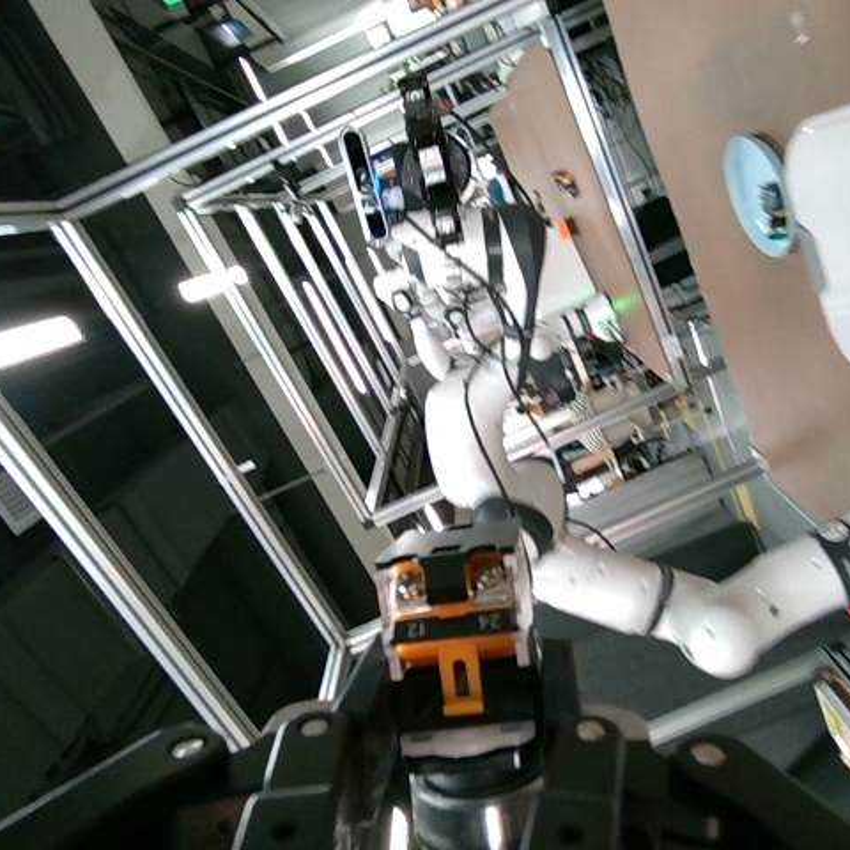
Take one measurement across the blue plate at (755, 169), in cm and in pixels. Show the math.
Actual span ≈ 18.1 cm
Opposite edges: (747, 136), (769, 254)
Span in the image = √((769 − 747)² + (254 − 136)²) = 120 px
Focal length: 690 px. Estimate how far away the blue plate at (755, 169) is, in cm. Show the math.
Distance = focal length × actual span / span in the image = 690 × 18.1 / 120 = 104.1 cm
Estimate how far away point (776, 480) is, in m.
1.654
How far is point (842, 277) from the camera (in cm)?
59.2
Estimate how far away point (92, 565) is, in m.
1.021
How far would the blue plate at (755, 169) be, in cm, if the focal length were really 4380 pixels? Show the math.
Distance = focal length × actual span / span in the image = 4380 × 18.1 / 120 = 660.6 cm
